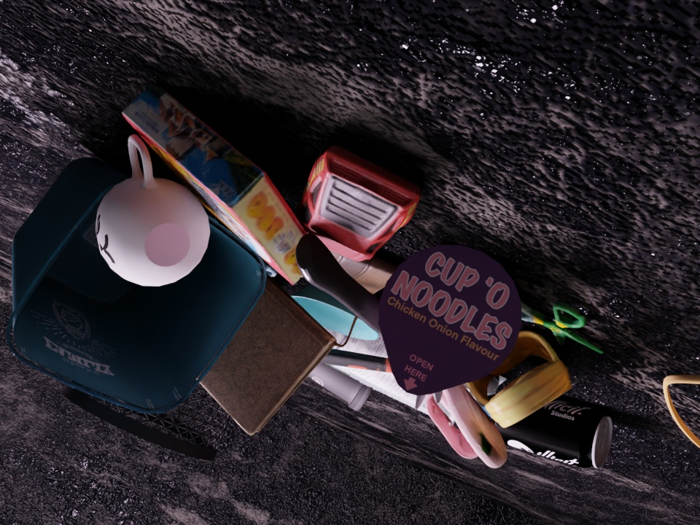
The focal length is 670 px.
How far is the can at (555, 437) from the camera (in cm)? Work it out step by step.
Endpoints: (498, 427), (607, 459)
Physical span ≈ 15.6 cm
Span in the image = √((607 − 498)² + (459 − 427)²) = 114 px
Distance = focal length × physical span / span in the image = 670 × 15.6 / 114 = 91.7 cm
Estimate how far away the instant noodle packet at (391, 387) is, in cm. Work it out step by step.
Endpoints: (326, 328), (486, 424)
Physical span ≈ 26.8 cm
Span in the image = √((486 − 326)² + (424 − 328)²) = 187 px
Distance = focal length × physical span / span in the image = 670 × 26.8 / 187 = 96.0 cm
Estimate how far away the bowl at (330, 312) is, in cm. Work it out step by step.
Endpoints: (304, 286), (373, 340)
Physical span ≈ 10.8 cm
Span in the image = √((373 − 304)² + (340 − 286)²) = 88 px
Distance = focal length × physical span / span in the image = 670 × 10.8 / 88 = 82.2 cm
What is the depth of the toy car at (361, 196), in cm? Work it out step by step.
Endpoints: (309, 172), (408, 222)
Physical span ≈ 9.1 cm
Span in the image = √((408 − 309)² + (222 − 172)²) = 111 px
Distance = focal length × physical span / span in the image = 670 × 9.1 / 111 = 54.9 cm
